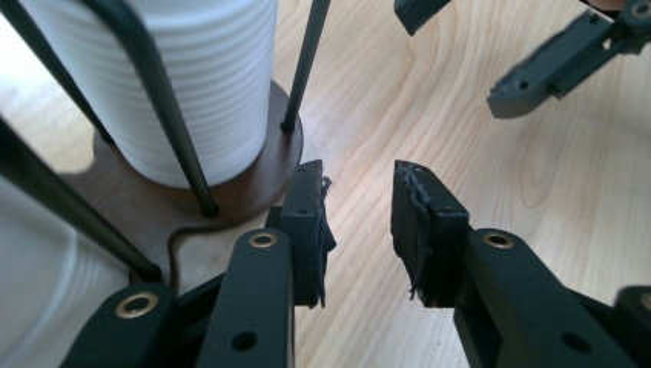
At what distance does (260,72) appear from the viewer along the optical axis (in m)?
0.127

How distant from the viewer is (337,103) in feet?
0.728

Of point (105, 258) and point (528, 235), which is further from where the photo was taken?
point (528, 235)

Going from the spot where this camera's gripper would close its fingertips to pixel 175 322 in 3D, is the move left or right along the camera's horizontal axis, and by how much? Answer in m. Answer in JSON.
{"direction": "left", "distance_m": 0.037}

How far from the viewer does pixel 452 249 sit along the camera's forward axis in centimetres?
7.2

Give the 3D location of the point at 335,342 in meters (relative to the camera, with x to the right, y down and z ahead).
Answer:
(0.005, 0.075, 0.158)

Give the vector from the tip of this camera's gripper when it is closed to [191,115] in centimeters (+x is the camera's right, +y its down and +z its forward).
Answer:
(-5.8, -2.7, 0.7)

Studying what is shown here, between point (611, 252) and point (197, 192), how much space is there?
25.4cm

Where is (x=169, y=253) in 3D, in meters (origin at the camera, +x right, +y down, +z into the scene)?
(-0.071, 0.032, 0.151)

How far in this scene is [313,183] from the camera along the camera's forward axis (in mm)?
88

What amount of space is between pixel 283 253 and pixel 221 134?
0.277 feet

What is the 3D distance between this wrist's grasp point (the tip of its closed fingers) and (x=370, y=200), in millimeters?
86

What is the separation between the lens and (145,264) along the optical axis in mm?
129

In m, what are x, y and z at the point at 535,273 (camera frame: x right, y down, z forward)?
(0.037, 0.016, 0.058)

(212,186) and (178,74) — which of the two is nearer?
(178,74)

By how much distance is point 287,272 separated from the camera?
0.062m

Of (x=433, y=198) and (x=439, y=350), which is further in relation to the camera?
(x=439, y=350)

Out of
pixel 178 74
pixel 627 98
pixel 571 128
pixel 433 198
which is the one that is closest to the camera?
pixel 433 198

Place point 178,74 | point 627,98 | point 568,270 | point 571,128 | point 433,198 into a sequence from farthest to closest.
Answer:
point 627,98 > point 571,128 > point 568,270 > point 178,74 > point 433,198

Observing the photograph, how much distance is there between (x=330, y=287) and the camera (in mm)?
169

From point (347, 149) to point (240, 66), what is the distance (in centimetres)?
10.6

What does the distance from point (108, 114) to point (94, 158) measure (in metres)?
0.056

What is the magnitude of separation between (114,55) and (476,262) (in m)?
0.103

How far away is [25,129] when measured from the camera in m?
0.173

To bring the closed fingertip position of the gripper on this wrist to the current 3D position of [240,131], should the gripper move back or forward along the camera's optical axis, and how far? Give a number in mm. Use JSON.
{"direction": "forward", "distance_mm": 32}

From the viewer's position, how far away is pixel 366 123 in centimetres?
22.0

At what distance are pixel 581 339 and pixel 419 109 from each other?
20.5cm
